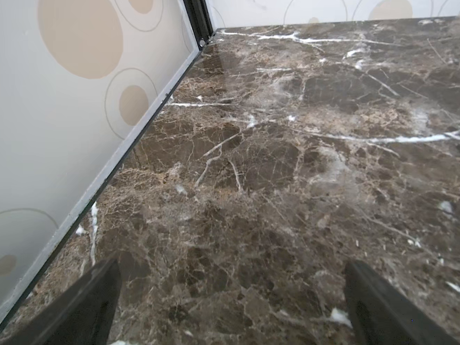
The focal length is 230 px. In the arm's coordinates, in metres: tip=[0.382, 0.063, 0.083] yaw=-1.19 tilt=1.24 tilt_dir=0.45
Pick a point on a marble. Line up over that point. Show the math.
Marble: at (374, 141)
Spot straight below the gripper: (256, 309)
Error right in the image ≈ 0.115 m
Error up in the image ≈ 0.113 m
Image right, in the arm's axes = (cos(yaw), sin(yaw)) = (cos(-1.19), sin(-1.19)) = (0.372, -0.928)
Image up, in the arm's axes = (-sin(yaw), cos(yaw)) = (0.928, 0.372)
Move = error right · image right + error up · image up = 0.115 · (0.372, -0.928) + 0.113 · (0.928, 0.372) = (0.148, -0.065) m
Goal = tip + move = (0.382, 0.063) + (0.148, -0.065) = (0.530, -0.002) m
Distance to move = √(0.148² + (-0.065)²) = 0.162 m
Lined up before moving (within 0.02 m)? 0.162 ≥ 0.02, so no
